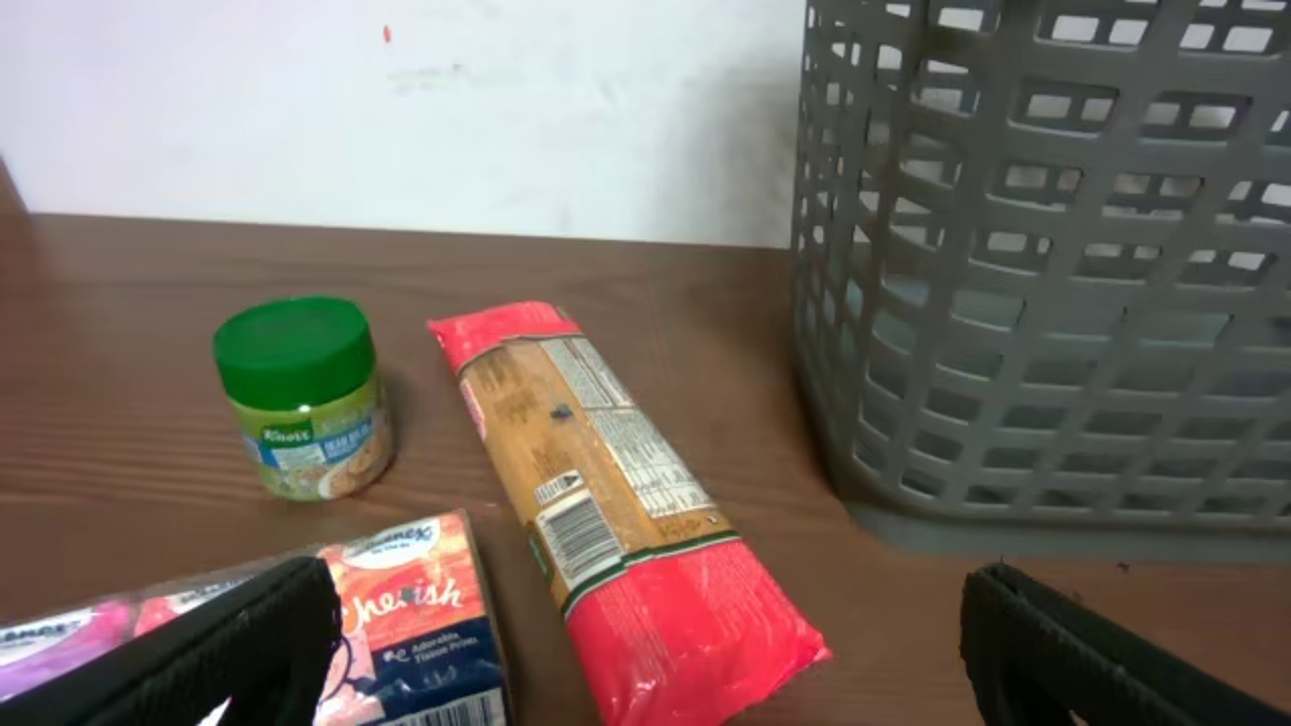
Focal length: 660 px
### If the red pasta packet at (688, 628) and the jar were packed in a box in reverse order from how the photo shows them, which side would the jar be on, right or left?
Right.

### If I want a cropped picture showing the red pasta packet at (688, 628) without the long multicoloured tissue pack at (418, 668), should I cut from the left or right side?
Left.

